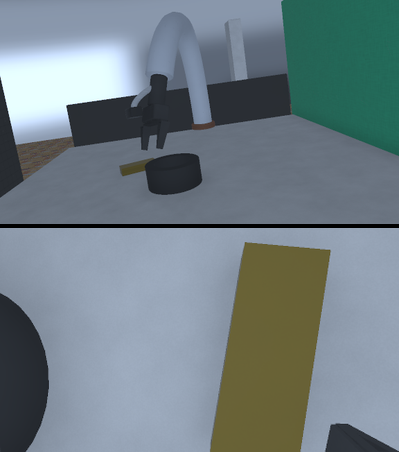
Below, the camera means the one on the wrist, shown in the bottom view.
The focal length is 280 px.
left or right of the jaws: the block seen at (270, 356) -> right
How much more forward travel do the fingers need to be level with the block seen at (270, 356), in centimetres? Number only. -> 3
